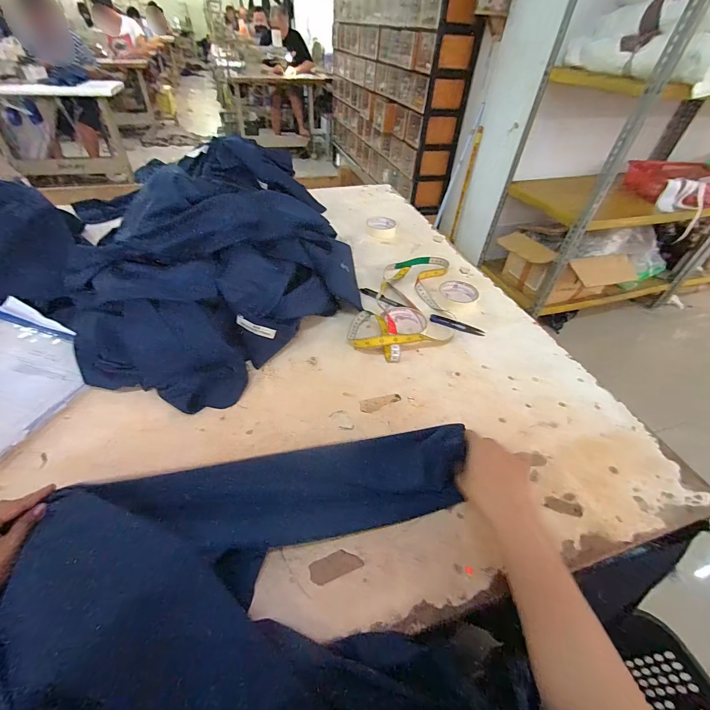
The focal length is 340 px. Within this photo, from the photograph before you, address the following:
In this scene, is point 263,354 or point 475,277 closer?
point 263,354

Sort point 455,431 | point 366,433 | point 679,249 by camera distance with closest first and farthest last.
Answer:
1. point 455,431
2. point 366,433
3. point 679,249

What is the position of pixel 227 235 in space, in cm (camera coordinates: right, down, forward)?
(-21.4, -20.1, 57.8)

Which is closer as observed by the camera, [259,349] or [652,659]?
[259,349]

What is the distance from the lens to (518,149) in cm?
160.5

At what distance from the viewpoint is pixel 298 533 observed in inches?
15.34

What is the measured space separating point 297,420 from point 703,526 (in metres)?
0.523

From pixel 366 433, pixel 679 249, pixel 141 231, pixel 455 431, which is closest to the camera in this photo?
pixel 455 431

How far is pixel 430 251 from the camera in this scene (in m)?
0.882

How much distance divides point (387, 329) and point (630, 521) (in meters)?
0.418

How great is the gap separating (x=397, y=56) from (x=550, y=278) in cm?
162.3

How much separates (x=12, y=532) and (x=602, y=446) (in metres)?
0.718

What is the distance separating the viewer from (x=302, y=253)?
608 mm

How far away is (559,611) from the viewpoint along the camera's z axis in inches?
12.29

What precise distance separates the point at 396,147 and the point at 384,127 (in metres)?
0.181

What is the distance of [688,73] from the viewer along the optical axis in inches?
41.50

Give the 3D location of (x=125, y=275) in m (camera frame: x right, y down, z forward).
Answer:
(-0.343, -0.120, 0.515)

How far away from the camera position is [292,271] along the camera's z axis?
59.0 cm

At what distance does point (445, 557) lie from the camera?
0.384 m

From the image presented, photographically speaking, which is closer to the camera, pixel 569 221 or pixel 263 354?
pixel 263 354

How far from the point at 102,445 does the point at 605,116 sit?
1742mm

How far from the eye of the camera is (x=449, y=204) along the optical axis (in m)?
2.112

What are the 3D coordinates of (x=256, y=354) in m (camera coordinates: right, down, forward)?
(-0.157, -0.001, 0.551)
